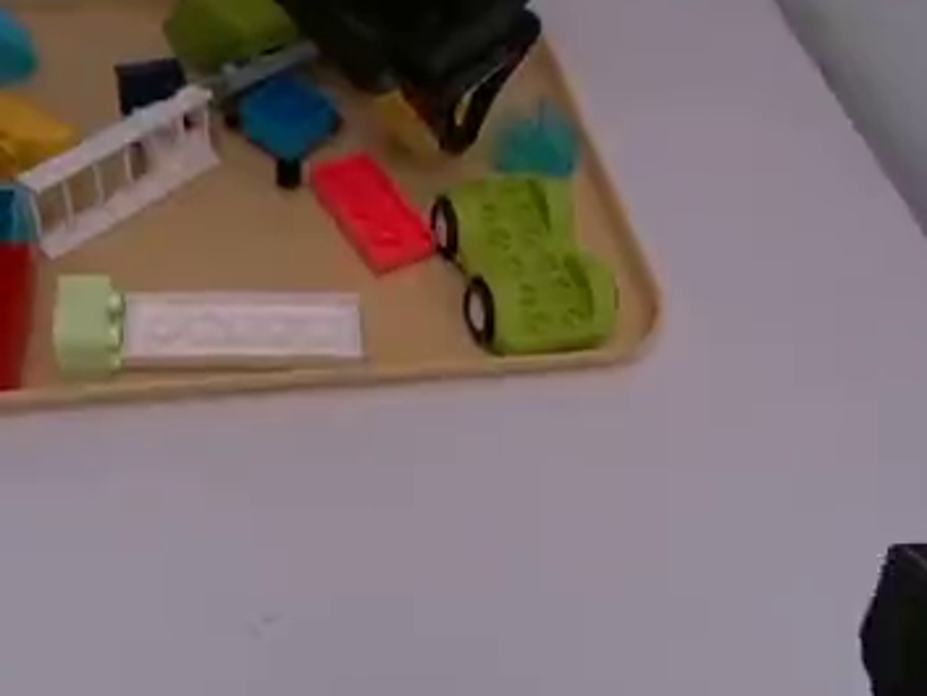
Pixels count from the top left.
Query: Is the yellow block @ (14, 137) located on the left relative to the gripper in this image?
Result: Yep
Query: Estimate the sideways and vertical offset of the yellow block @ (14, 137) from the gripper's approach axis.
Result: Left 6.4 in; down 3.5 in
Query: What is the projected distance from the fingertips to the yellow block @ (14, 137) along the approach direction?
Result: 14.1 in
